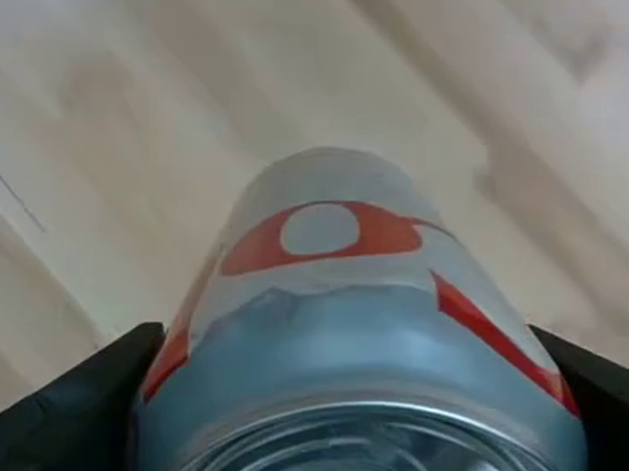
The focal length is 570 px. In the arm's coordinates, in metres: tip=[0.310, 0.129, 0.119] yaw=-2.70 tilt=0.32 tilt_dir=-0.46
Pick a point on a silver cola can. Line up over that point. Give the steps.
Silver cola can: at (361, 445)
Going straight down, the gripper lands at: (351, 353)
Offset right in the picture ≈ 0.005 m
Offset up in the picture ≈ 0.002 m
Picture right, in the arm's axes = (cos(yaw), sin(yaw)) = (cos(-2.70), sin(-2.70)) = (-0.904, -0.427)
Picture up, in the arm's axes = (-sin(yaw), cos(yaw)) = (0.427, -0.904)
Move = offset right * picture right + offset up * picture up = 0.005 * (-0.904, -0.427) + 0.002 * (0.427, -0.904) = (-0.004, -0.004) m
Goal = tip + move = (0.310, 0.129) + (-0.004, -0.004) = (0.306, 0.125) m
Length of the move = sqrt((-0.004)^2 + (-0.004)^2) = 0.006 m
Lined up already (within 0.02 m)? 0.006 < 0.02, so yes
